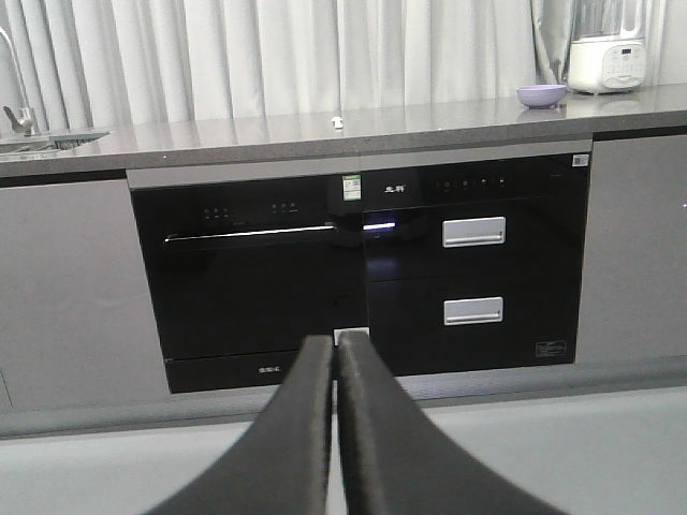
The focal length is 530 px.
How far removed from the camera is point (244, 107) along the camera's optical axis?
6.072 feet

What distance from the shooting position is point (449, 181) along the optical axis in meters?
1.320

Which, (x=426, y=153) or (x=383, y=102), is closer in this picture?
(x=426, y=153)

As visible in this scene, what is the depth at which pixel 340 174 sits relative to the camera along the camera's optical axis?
1307mm

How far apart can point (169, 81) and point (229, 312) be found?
33.01 inches

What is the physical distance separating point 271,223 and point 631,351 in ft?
3.486

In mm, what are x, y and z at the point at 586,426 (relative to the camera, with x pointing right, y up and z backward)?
(688, -513, -1459)

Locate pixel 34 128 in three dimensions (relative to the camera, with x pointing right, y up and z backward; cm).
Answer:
(-101.4, 37.0, -185.8)

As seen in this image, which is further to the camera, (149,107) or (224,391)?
(149,107)

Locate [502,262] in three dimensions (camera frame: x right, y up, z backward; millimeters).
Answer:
(450, -69, -1408)

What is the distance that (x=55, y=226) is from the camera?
1354 mm

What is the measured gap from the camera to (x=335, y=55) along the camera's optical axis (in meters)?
1.799

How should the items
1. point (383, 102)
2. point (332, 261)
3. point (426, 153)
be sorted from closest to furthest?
point (426, 153), point (332, 261), point (383, 102)

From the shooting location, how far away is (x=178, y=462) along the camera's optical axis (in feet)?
4.689

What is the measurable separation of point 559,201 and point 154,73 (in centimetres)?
137.1

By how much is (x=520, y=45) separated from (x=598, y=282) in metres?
0.839

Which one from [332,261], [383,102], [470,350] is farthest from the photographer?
[383,102]

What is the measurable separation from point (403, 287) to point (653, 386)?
32.80 inches

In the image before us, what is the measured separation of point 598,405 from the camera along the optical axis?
5.026ft

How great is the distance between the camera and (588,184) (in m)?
1.349

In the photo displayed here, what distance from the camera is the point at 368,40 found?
1793 millimetres

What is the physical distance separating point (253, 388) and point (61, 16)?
137.0 cm
